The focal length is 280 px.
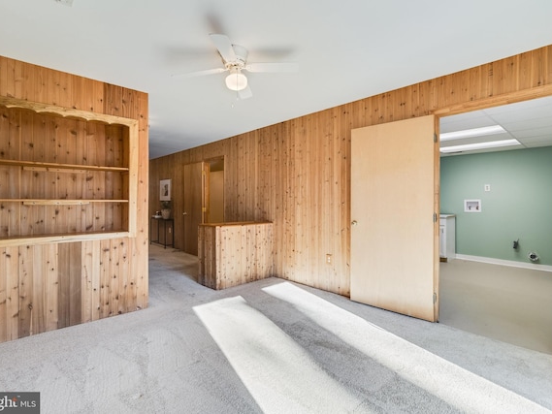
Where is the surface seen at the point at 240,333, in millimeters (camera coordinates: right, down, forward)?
(-318, 1127, 2515)

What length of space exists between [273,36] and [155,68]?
122 centimetres

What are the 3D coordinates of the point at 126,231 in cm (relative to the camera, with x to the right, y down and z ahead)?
(-160, 26, 305)

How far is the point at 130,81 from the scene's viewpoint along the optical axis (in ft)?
9.46

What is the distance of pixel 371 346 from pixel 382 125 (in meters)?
2.19

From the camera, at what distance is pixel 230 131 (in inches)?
192

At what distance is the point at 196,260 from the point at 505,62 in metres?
5.40

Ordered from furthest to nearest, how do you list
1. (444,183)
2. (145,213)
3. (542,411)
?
1. (444,183)
2. (145,213)
3. (542,411)

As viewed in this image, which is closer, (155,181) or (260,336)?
(260,336)

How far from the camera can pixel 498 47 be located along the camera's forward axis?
2.13m

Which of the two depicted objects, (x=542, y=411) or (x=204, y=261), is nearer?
(x=542, y=411)

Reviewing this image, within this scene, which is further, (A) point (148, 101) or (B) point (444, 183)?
(B) point (444, 183)

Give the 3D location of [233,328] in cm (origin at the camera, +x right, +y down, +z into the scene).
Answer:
(-39, 113, 262)

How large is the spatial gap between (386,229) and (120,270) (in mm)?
2879

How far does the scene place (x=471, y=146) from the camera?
16.3 ft

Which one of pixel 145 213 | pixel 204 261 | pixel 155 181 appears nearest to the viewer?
pixel 145 213

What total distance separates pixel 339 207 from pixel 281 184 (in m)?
1.10

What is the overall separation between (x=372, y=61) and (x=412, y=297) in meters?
2.29

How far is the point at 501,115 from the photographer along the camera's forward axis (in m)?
3.25

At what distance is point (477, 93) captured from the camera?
8.09 ft

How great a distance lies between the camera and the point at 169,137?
5.31 meters

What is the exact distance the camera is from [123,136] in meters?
3.21

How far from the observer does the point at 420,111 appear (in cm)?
283
